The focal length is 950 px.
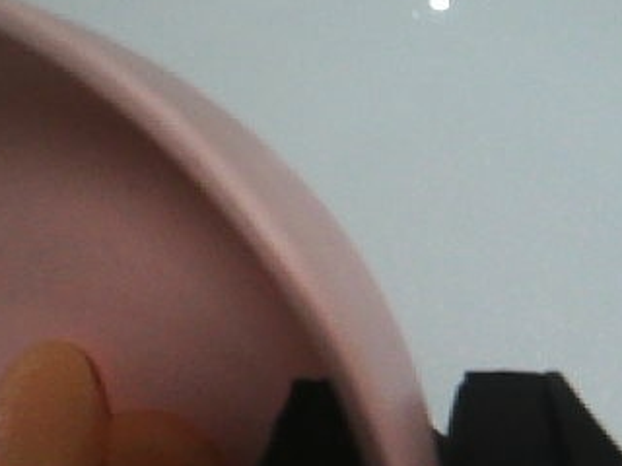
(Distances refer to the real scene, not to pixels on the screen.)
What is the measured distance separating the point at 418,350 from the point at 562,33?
0.843 feet

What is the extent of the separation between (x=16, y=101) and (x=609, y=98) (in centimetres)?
44.2

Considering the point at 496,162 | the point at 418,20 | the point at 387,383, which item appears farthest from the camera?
the point at 418,20

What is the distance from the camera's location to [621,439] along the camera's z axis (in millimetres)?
373

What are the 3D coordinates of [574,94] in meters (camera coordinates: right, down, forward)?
(0.147, -0.078, 0.523)

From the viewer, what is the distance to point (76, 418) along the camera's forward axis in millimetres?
159

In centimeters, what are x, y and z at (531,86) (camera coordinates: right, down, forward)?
(12.4, -8.3, 52.7)

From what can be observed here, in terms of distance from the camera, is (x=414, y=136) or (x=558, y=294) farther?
(x=414, y=136)

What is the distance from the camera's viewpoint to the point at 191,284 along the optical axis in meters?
0.152

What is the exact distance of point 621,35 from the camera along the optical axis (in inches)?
22.12

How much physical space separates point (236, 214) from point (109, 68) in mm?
20

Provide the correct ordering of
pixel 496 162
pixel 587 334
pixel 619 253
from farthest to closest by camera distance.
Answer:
pixel 496 162
pixel 619 253
pixel 587 334

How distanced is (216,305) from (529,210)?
33.2 centimetres

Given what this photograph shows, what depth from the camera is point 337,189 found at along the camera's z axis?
46.9 centimetres

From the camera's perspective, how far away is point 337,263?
0.094m

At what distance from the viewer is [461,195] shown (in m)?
0.466

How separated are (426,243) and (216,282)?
0.994 feet

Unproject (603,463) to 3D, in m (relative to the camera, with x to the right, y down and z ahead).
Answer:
(0.028, 0.022, 0.092)

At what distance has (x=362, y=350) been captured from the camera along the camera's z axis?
0.090 m

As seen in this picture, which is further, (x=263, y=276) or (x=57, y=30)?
(x=263, y=276)

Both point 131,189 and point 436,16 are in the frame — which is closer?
point 131,189

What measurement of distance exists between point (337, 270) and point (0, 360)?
0.088m

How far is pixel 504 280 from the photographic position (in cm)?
42.8
